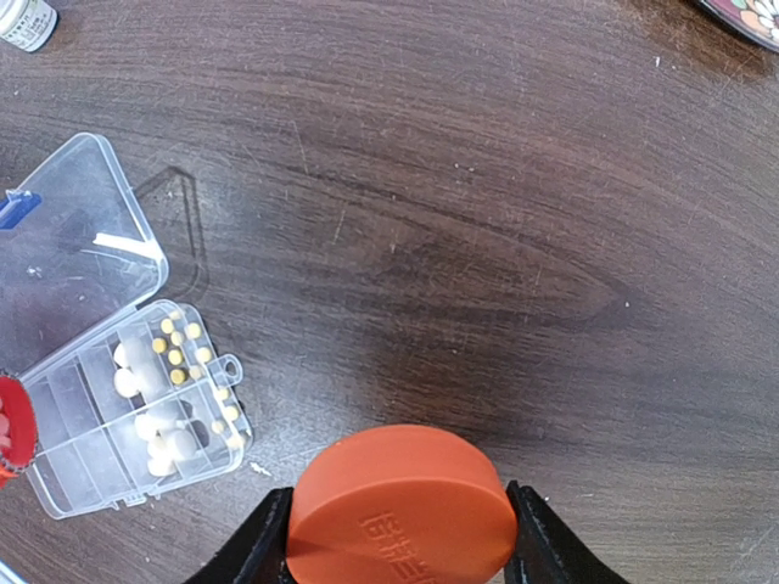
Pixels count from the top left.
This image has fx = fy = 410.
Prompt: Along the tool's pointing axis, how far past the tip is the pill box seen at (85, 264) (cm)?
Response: The pill box seen at (85, 264): 7.3 cm.

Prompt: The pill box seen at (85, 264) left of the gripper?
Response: Yep

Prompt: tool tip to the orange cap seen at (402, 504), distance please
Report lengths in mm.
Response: 27 mm in a straight line.

